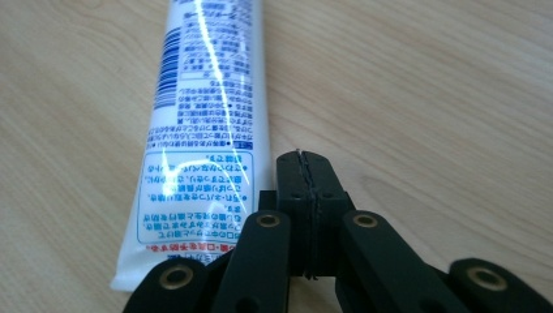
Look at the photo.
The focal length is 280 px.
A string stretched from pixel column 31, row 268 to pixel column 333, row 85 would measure 14.7 centimeters.
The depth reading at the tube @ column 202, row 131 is 10.1 centimeters.
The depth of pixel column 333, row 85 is 13.3 centimeters.
